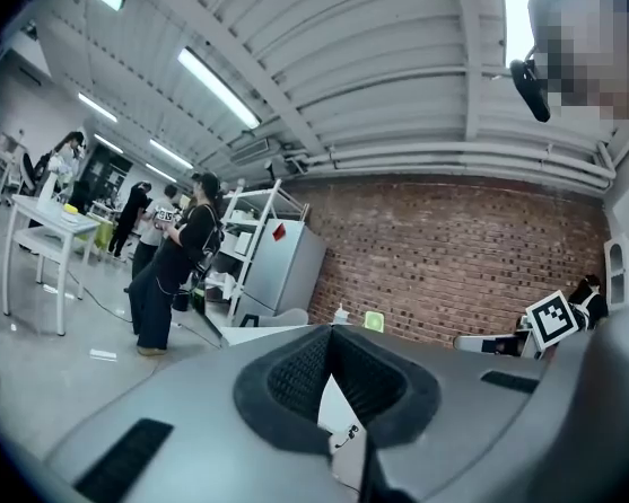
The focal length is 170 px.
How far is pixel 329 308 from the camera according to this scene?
1.856 metres

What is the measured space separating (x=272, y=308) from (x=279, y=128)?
2469 mm

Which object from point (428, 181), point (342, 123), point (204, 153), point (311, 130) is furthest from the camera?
point (204, 153)

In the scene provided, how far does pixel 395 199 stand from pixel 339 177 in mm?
941

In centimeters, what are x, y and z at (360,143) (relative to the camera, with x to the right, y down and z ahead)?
(62.2, -149.5, 204.4)

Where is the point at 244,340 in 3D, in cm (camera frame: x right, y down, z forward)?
(-28.5, 35.8, 63.2)

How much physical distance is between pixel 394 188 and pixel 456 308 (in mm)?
1464

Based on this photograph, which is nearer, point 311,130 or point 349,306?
point 349,306

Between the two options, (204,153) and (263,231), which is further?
(204,153)

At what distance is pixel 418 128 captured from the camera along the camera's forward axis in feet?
4.795

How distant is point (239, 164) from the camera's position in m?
2.992

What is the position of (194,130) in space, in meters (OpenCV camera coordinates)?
(-2.392, -2.314, 2.534)

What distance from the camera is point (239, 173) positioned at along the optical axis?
371.1 centimetres

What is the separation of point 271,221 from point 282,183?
156.0 centimetres

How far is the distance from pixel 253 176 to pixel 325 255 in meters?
2.471

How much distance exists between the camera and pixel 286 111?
170.0 centimetres

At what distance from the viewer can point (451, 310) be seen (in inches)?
47.64

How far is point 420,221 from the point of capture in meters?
1.575

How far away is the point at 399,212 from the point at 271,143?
2112 mm

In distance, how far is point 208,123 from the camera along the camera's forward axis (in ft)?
7.750

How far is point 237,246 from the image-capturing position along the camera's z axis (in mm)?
2046

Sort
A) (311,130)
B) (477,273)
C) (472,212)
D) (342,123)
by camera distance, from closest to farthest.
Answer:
(477,273)
(472,212)
(342,123)
(311,130)
